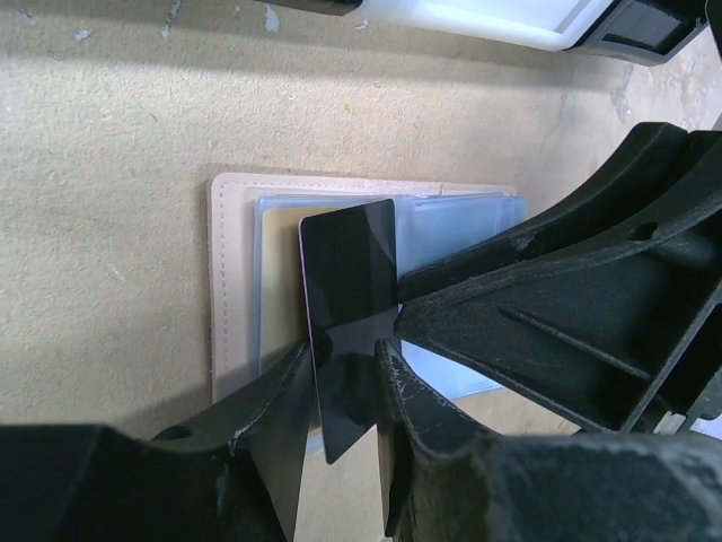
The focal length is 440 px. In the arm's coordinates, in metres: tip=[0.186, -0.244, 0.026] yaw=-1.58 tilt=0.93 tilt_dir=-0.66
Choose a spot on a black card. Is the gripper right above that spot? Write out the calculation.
Black card: pixel (346, 281)
Going straight down, the gripper lands at: (324, 341)
Gap right in the picture ~ 0.010 m
Gap up in the picture ~ 0.020 m
Picture right, in the arm's axes = (cos(yaw), sin(yaw)) = (cos(-1.58), sin(-1.58)) = (-0.009, -1.000)
Picture up, in the arm's axes = (-sin(yaw), cos(yaw)) = (1.000, -0.009)
Move = gap right * picture right + gap up * picture up = 0.010 * (-0.009, -1.000) + 0.020 * (1.000, -0.009) = (0.020, -0.010) m
Goal = tip + move = (0.186, -0.244) + (0.020, -0.010) = (0.206, -0.254) m
Length of the move = sqrt(0.020**2 + (-0.010)**2) = 0.022 m
Lined up (within 0.02 m)? 0.022 >= 0.02, so no
